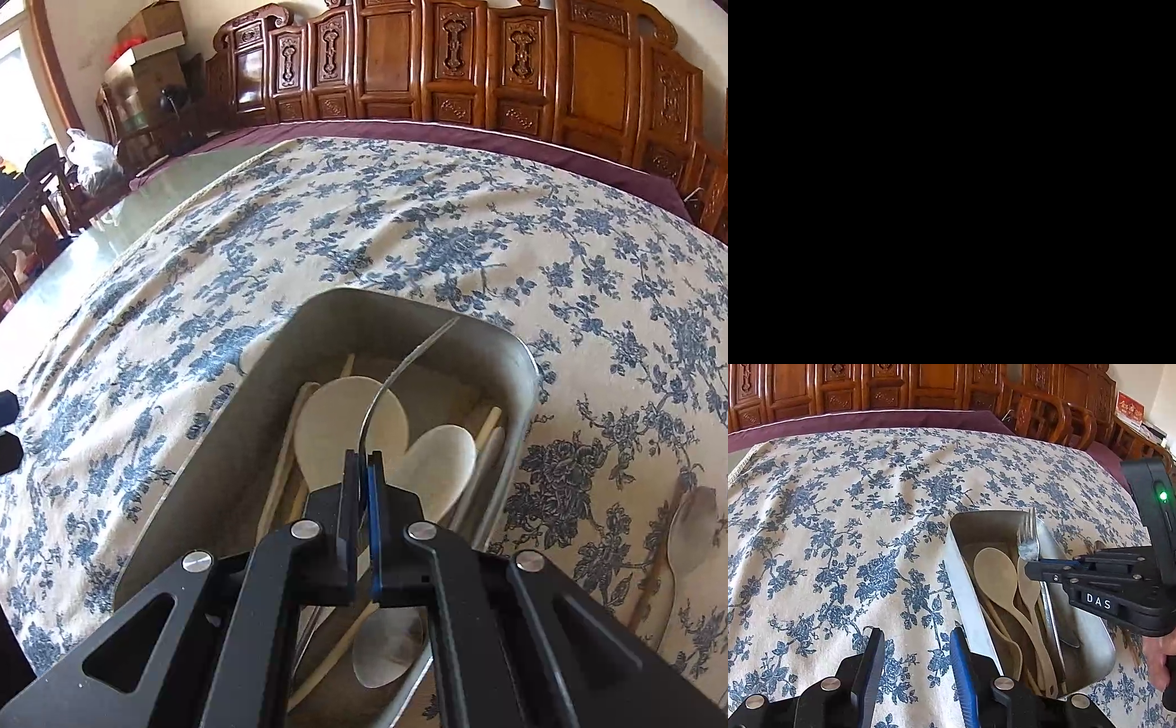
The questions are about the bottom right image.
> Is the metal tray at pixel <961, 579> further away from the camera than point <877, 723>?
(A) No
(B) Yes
(B)
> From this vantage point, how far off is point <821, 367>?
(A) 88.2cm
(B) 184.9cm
(A)
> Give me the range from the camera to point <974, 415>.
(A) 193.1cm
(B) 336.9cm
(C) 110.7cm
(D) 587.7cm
(C)
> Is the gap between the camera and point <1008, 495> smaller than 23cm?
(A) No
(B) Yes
(A)
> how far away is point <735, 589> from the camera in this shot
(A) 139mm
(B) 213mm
(B)
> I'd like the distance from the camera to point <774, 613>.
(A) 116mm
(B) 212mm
(B)
